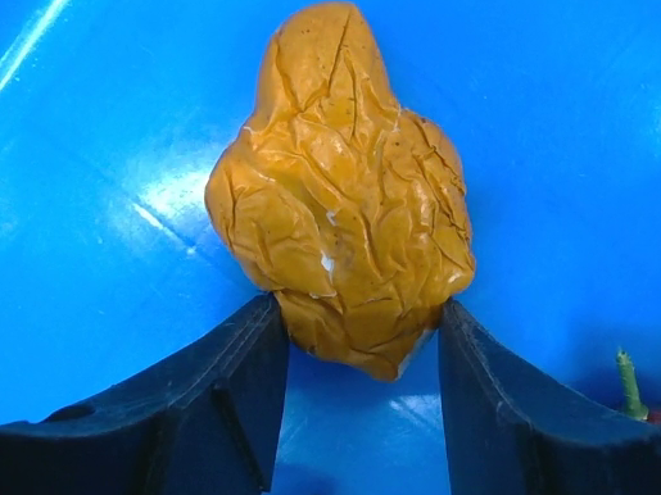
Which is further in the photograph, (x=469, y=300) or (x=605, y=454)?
(x=469, y=300)

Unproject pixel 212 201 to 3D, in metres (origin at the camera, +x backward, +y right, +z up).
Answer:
(-0.133, -0.027, 0.011)

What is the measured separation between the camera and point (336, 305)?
0.428 feet

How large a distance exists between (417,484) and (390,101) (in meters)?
0.114

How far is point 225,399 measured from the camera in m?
0.096

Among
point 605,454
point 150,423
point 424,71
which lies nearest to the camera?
point 605,454

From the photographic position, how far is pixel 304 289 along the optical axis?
0.130 meters

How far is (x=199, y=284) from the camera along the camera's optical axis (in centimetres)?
15.8

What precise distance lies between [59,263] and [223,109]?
62mm

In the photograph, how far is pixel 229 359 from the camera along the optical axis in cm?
10.1

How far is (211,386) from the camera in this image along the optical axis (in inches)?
3.51

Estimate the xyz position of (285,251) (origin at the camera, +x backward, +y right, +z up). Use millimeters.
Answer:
(-128, -10, -1)

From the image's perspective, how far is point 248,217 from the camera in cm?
12.9

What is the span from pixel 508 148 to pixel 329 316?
0.068m

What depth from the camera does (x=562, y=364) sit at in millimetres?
160

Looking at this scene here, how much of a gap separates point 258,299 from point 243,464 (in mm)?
44

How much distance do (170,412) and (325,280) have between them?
0.191 ft

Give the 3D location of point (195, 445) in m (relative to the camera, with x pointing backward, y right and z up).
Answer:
(-0.081, -0.019, -0.028)

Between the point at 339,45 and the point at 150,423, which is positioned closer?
the point at 150,423

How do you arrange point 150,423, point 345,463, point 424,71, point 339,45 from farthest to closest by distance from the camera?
point 345,463 → point 424,71 → point 339,45 → point 150,423

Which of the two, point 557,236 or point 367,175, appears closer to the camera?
point 367,175

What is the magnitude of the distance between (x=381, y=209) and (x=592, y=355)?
0.084 metres

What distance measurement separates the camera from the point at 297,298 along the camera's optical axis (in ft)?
0.439
